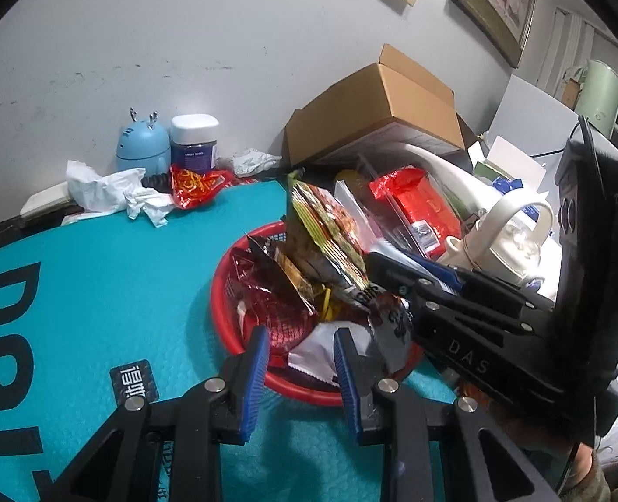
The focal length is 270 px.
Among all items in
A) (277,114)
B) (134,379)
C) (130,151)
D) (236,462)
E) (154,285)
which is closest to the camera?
(236,462)

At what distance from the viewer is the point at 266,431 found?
0.554 feet

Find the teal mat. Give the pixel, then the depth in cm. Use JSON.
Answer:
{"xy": [94, 285], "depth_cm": 21.2}

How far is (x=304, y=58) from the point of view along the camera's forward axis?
0.382 m

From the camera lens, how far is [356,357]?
3.70 inches

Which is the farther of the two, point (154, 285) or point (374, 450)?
point (154, 285)

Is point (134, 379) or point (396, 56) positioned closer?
point (134, 379)

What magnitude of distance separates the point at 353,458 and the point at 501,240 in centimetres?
21.4

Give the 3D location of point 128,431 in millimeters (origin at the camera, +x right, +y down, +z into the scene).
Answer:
(-48, 48, 48)

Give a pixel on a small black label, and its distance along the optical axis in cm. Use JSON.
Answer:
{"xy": [136, 385], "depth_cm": 16.2}

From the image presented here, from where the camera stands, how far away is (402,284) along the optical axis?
141mm

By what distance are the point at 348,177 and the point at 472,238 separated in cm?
25.6

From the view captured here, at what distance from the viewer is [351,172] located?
1.386 feet

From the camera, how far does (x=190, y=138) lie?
32.9 cm

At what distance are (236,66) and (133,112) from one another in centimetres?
17.2

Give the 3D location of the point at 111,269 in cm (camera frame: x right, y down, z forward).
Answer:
(-21.1, 1.7, 23.2)

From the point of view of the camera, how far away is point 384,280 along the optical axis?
15.3 cm

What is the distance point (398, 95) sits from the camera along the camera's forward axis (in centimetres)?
29.6

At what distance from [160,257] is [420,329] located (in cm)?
26.5
